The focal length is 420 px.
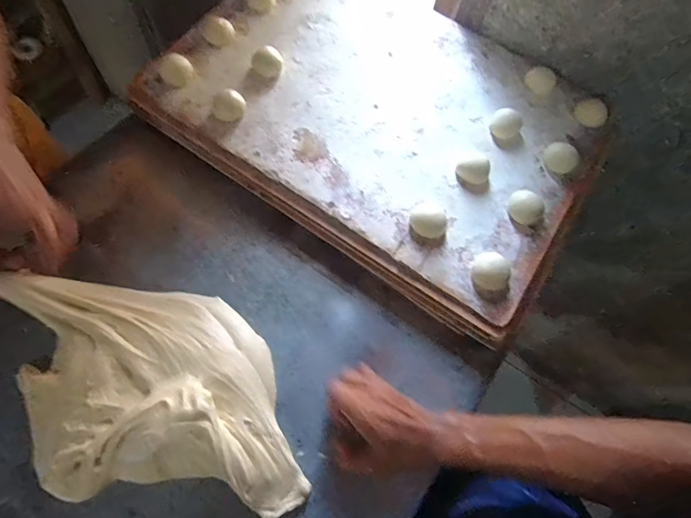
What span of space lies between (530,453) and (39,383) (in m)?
0.50

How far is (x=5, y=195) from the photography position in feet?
1.37

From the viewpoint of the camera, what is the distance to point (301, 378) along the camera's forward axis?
1.610 feet

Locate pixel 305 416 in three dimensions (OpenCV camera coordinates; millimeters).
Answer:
(-46, 179, 478)

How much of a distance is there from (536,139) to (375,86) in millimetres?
246

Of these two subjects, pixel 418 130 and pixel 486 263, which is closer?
pixel 486 263

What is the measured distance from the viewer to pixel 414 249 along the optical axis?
521 millimetres

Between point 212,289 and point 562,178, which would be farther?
point 562,178

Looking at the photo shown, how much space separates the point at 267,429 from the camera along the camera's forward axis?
17.69 inches

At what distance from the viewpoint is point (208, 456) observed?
40.9 centimetres

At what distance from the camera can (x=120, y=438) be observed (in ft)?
1.32

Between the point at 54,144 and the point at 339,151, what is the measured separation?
1.693 feet

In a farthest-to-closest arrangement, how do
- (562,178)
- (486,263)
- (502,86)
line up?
(502,86) → (562,178) → (486,263)

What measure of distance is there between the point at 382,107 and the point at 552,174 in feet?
0.84

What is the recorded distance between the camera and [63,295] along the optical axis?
0.46 meters

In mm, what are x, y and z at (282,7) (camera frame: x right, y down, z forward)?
(-102, -403, 663)

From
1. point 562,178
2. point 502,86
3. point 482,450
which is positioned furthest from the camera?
point 502,86

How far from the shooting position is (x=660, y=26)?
56.2 centimetres

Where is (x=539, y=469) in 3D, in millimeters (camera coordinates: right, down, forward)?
(177, 192, 388)

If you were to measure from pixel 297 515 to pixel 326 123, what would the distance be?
48.3 cm

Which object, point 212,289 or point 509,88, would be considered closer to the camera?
point 212,289

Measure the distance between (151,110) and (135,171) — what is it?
0.285ft

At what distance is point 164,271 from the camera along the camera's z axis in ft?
1.71
